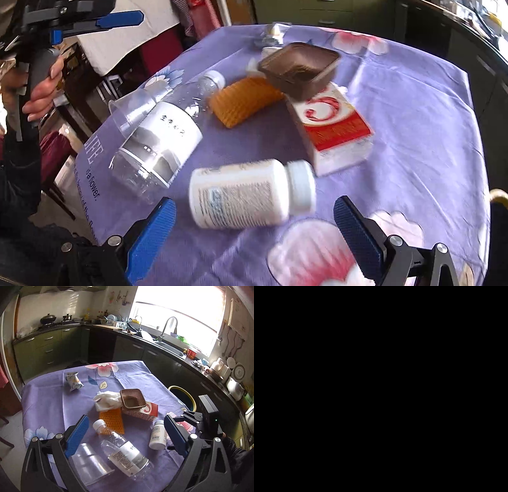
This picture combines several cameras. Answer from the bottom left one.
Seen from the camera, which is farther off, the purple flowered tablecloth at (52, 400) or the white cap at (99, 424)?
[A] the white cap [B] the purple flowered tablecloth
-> [B]
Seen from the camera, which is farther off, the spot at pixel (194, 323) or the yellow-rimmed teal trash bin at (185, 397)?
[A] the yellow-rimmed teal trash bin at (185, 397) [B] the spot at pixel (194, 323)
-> [B]
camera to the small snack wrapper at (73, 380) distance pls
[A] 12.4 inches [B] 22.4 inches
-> [A]
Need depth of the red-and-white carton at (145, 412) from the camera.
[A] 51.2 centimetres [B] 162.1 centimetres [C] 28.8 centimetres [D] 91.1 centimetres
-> [C]
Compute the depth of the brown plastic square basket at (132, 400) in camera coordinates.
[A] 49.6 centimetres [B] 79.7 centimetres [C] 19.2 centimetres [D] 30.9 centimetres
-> [D]
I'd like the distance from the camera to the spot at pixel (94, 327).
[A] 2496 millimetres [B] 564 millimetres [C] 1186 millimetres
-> [C]
